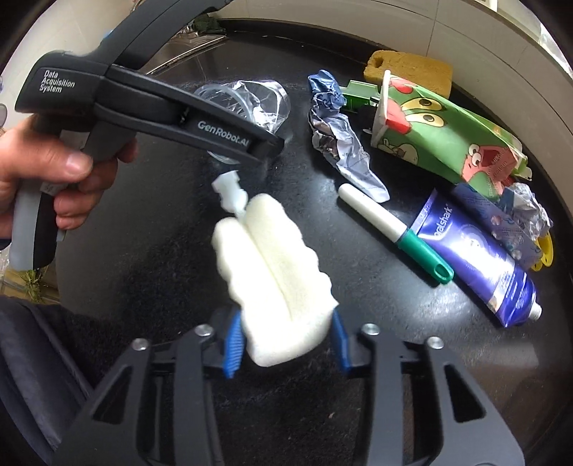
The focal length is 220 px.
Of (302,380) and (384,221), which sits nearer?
(302,380)

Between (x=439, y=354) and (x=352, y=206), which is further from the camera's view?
(x=352, y=206)

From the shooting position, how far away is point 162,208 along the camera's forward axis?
164mm

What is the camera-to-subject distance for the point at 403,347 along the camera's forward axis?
0.231 feet

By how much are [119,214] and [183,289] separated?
4.47 inches

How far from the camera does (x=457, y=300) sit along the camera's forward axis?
115mm

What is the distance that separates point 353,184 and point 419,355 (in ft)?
0.407

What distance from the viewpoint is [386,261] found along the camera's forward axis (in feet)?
0.435

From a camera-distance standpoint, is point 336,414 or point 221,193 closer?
point 336,414

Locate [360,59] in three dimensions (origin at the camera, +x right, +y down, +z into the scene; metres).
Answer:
(0.111, -0.269, 0.243)

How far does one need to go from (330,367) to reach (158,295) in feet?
0.412

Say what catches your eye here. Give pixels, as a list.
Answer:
- cup (258, 97)

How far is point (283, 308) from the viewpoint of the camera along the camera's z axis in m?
0.097

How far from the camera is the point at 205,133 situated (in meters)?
0.080

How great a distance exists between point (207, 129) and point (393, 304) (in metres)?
0.139

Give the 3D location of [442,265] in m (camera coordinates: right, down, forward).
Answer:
(0.098, 0.019, 0.114)

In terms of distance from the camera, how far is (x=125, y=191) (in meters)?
0.179

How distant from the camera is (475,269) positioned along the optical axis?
113 millimetres
